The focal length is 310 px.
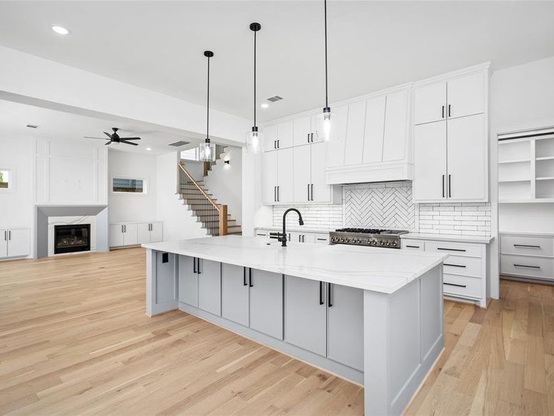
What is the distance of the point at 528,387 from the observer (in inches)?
83.8

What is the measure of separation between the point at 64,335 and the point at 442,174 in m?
4.72

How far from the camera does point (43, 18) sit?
2.76m

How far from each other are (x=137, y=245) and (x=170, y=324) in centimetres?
720

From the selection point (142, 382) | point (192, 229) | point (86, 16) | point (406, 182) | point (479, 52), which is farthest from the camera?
point (192, 229)

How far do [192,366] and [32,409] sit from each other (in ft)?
3.24

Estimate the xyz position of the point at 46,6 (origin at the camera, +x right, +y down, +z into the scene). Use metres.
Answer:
(-1.98, -1.72, 2.60)

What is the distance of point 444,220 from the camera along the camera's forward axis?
4.45 m

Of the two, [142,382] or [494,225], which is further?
[494,225]

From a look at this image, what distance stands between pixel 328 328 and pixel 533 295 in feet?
12.2

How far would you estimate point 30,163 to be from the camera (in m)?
7.44

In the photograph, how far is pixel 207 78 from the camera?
13.4 ft

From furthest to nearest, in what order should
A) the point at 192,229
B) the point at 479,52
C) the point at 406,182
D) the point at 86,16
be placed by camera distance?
the point at 192,229, the point at 406,182, the point at 479,52, the point at 86,16

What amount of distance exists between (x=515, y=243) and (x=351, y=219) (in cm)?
264

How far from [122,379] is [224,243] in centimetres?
149

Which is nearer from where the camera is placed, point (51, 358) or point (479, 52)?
point (51, 358)

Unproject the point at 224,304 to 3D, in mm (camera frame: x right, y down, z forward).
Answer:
(-525, 965, 3064)

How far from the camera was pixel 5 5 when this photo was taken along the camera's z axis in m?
2.58

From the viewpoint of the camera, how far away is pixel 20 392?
2.03m

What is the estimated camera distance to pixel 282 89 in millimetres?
4508

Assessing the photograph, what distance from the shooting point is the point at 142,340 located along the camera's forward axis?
2.84 m

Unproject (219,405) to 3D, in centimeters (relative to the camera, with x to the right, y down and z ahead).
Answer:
(-36, 123, 191)

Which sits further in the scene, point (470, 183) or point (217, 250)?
point (470, 183)
